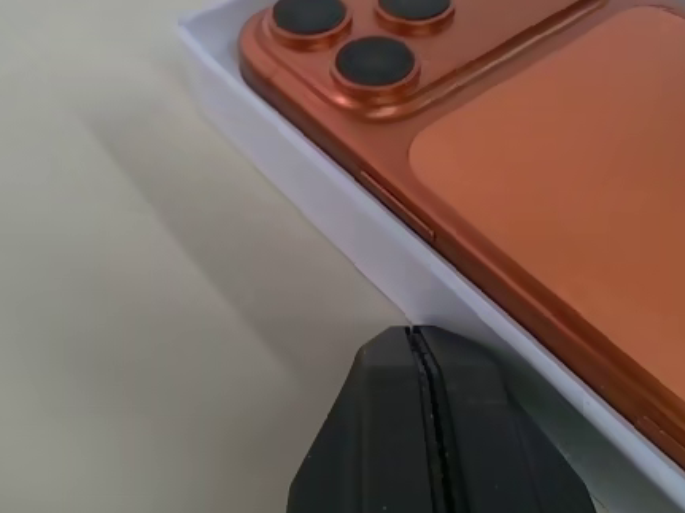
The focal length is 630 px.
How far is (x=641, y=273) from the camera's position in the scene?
8.2 cm

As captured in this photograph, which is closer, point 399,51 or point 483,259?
point 483,259

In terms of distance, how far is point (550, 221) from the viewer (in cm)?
8.7

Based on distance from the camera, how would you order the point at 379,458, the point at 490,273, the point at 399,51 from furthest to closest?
1. the point at 399,51
2. the point at 490,273
3. the point at 379,458

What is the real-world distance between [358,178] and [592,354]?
0.142 ft

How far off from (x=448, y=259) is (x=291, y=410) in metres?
0.032

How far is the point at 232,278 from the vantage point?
0.108 meters

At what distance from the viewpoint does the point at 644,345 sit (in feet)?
0.249

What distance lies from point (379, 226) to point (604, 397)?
1.52 inches

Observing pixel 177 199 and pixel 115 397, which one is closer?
pixel 115 397

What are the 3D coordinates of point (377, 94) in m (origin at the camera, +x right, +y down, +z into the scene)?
(0.006, -0.026, 0.101)

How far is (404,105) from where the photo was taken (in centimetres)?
10.3

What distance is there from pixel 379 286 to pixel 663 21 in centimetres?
7.3

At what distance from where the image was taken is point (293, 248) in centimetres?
11.1

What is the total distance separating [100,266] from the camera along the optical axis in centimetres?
10.9

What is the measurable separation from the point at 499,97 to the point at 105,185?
73 mm

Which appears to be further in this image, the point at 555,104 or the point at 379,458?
the point at 555,104

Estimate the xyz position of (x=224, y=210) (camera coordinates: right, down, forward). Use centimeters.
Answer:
(-2.2, -0.8, 11.7)

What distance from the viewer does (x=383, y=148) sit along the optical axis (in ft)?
0.319

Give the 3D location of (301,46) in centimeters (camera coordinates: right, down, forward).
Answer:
(-0.7, -3.5, 10.8)

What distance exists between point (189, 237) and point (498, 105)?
0.057 meters

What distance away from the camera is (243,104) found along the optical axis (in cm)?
10.9

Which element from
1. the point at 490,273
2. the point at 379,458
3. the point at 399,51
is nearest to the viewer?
the point at 379,458
